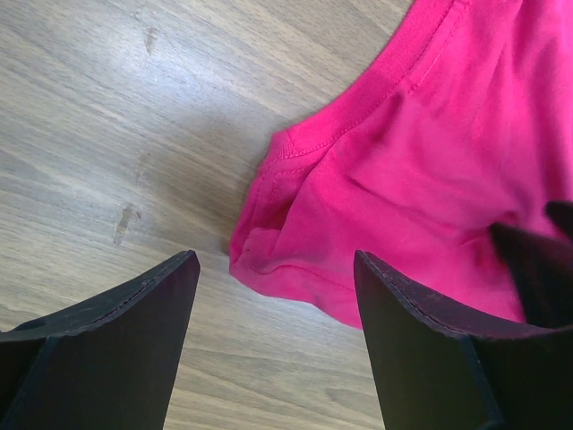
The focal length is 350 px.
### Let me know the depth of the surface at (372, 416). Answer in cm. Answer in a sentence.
The depth of the surface at (372, 416) is 26.0 cm.

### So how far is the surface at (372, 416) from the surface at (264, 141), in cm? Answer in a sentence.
The distance from the surface at (372, 416) to the surface at (264, 141) is 21.5 cm.

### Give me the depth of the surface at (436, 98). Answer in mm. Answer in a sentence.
The distance between the lens and the surface at (436, 98) is 205 mm.

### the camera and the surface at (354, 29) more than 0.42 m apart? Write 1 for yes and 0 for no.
0

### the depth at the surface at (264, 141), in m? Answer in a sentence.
Along the camera's viewing axis, the surface at (264, 141) is 0.191 m out.

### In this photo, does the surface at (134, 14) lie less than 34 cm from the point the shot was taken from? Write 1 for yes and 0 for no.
1

